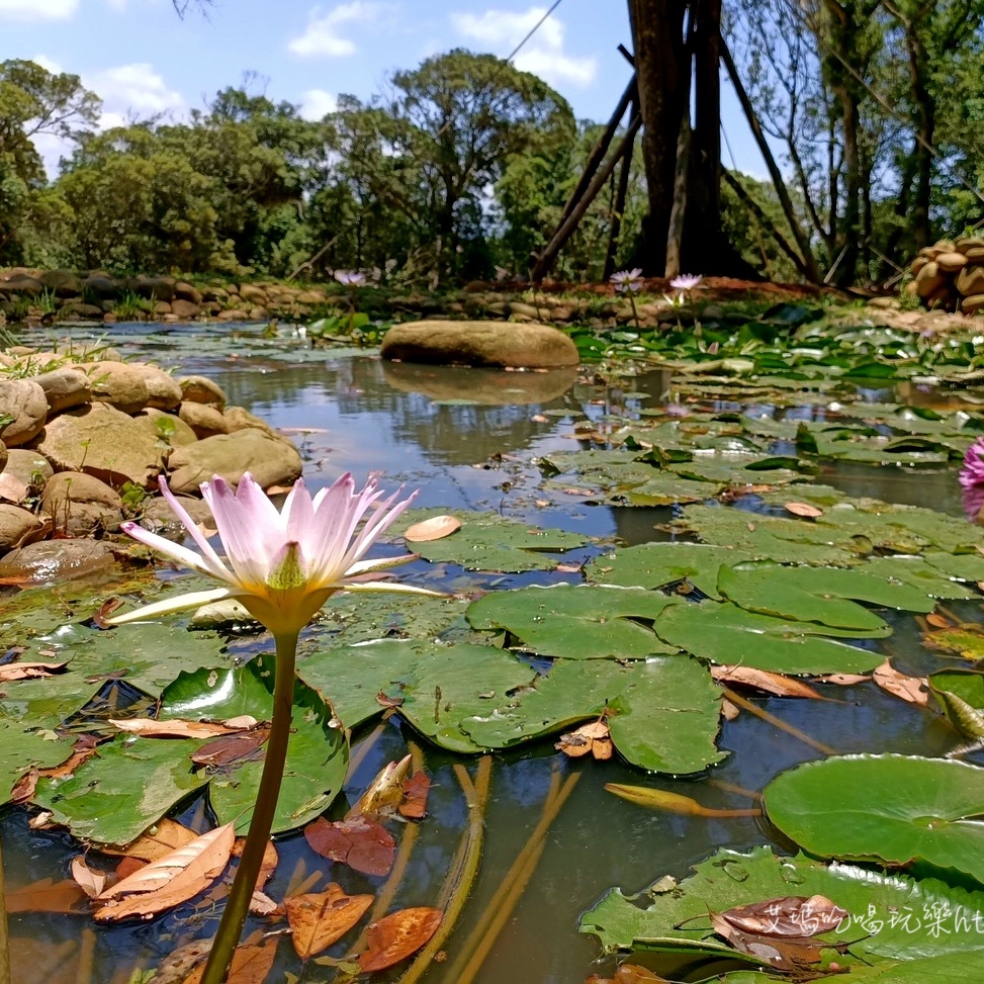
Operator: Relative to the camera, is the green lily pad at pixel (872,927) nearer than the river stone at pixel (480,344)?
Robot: yep
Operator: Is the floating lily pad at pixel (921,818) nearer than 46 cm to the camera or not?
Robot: nope
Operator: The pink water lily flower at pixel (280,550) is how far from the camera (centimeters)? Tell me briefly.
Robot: Depth: 44.3 cm.
